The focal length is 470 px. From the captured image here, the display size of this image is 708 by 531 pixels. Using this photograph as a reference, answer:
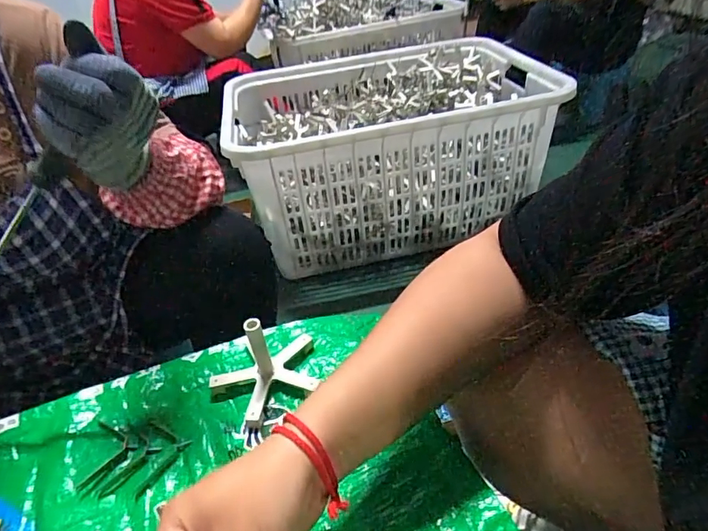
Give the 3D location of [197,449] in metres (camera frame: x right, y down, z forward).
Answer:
(-0.138, 0.163, 0.414)

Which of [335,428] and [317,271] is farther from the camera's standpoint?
[317,271]

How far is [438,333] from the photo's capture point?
1.158 ft

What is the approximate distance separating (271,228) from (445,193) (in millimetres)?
415

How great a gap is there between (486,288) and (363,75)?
3.466 ft

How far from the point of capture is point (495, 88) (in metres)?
1.177

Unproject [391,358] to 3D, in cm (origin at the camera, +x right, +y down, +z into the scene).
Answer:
(2.7, 6.7, 33.7)

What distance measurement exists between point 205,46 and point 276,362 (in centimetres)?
121.9

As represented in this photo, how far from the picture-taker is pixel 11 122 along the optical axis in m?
0.516

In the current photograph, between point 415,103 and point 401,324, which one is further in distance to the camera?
point 415,103

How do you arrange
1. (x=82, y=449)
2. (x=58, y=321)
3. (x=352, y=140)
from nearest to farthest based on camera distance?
(x=82, y=449), (x=58, y=321), (x=352, y=140)

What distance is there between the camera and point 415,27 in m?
1.559

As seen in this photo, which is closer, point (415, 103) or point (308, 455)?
point (308, 455)

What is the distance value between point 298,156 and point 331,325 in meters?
0.526

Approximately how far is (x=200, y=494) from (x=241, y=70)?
4.251 ft

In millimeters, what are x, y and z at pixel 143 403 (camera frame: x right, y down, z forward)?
(-206, 136, 457)

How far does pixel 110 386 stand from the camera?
47.8 cm

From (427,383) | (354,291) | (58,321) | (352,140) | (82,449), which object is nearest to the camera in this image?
(427,383)

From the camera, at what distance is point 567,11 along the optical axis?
140.7 cm

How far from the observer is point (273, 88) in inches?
51.60

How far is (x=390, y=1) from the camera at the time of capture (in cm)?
161.3

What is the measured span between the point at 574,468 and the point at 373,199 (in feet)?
2.489

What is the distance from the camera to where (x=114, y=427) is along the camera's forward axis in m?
0.438
